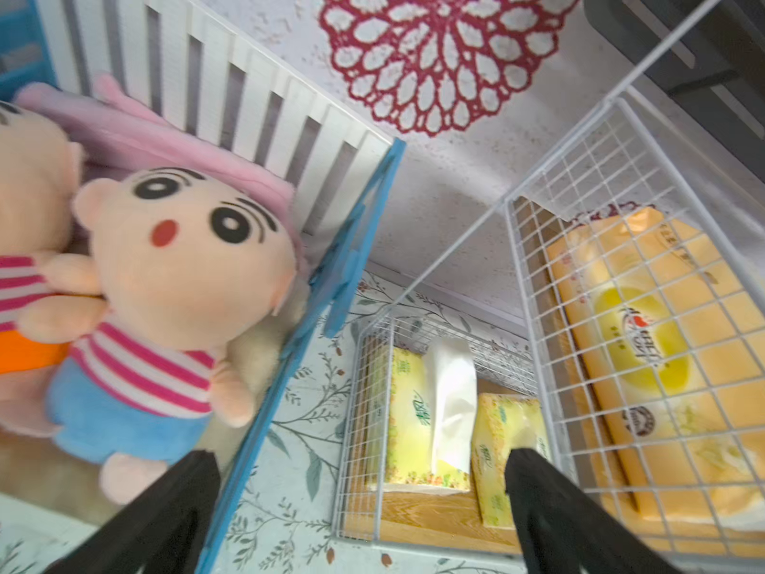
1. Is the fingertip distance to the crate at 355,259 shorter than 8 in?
yes
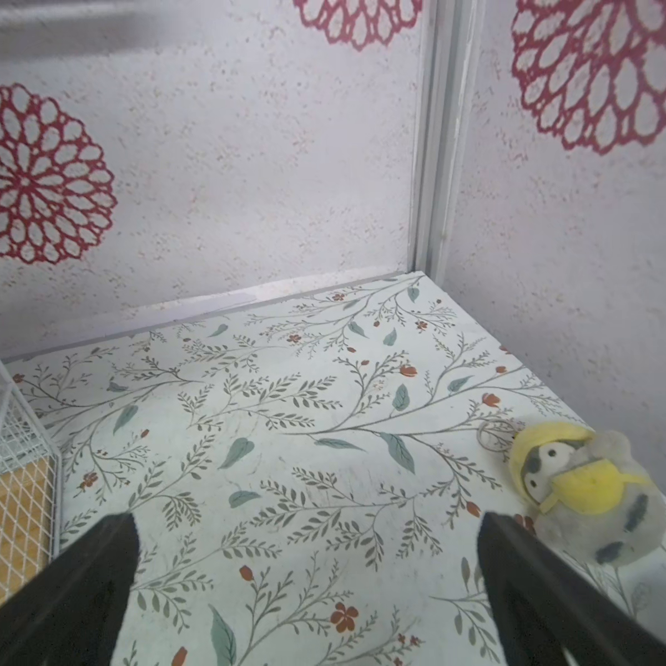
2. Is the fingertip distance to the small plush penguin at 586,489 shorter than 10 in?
yes
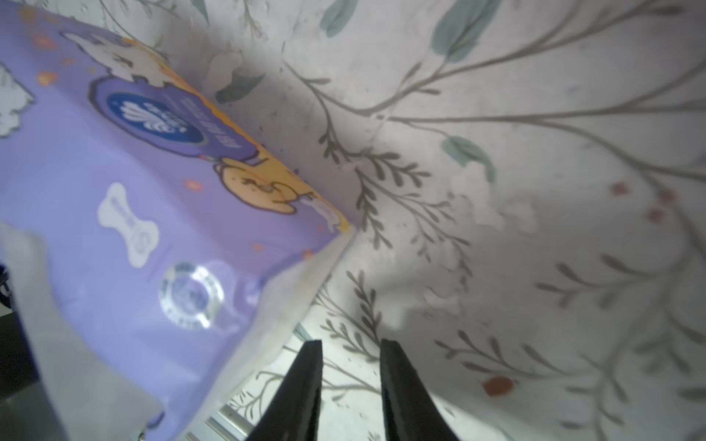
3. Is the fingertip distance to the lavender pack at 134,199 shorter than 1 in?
no
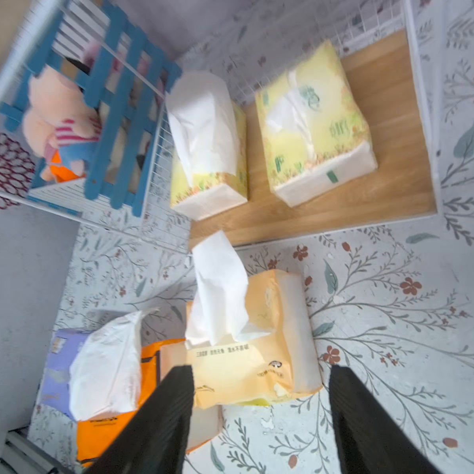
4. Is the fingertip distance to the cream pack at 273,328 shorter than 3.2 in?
no
